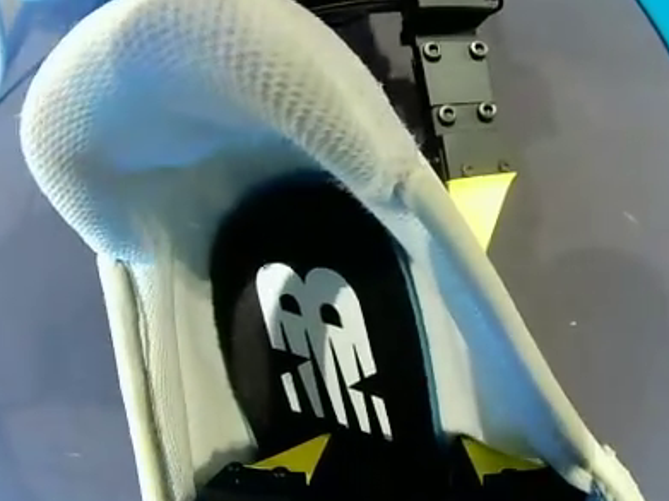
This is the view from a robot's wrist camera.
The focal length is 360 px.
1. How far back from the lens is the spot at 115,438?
approximately 14.5 cm
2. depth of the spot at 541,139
approximately 13.8 cm
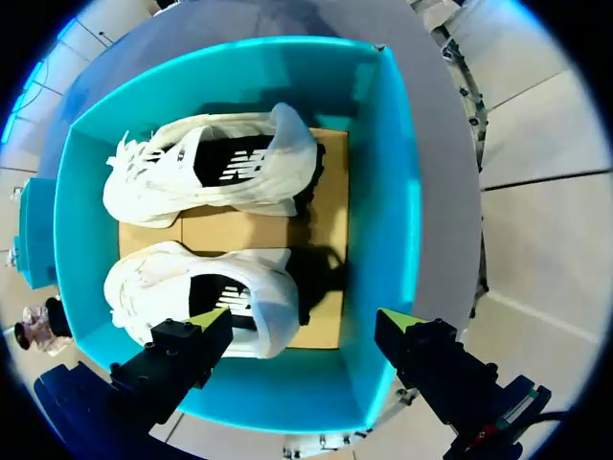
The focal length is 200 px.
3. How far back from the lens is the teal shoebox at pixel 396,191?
approximately 11.1 cm
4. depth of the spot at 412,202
approximately 9.6 cm
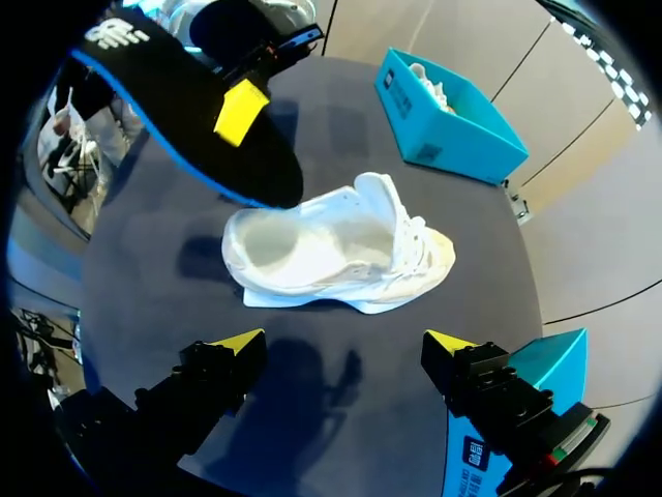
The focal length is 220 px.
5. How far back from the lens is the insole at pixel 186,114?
approximately 7.4 cm
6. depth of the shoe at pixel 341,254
approximately 25.1 cm
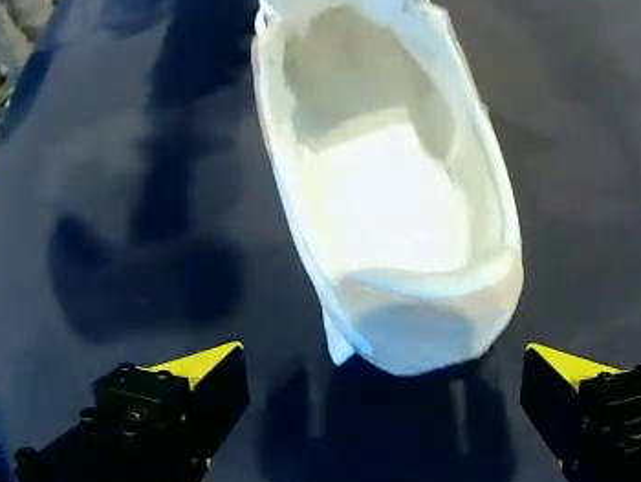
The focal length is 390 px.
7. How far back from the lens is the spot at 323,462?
approximately 18.7 cm
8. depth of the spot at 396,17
approximately 16.6 cm
